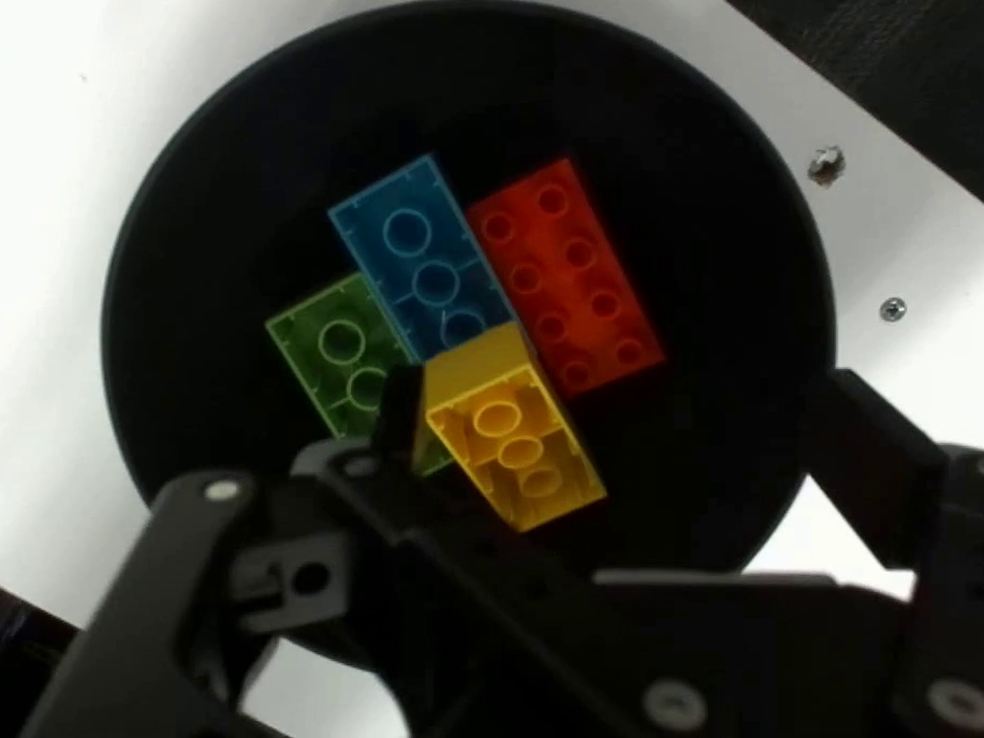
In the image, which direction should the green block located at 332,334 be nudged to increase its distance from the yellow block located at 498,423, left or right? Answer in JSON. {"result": "left"}
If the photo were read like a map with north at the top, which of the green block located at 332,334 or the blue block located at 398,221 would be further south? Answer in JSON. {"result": "the green block"}
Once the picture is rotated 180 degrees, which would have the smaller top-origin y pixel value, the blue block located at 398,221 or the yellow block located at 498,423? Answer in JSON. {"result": "the yellow block"}
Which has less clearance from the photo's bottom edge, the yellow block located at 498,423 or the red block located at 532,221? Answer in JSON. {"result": "the yellow block"}
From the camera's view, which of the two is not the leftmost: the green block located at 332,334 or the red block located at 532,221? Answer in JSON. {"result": "the red block"}
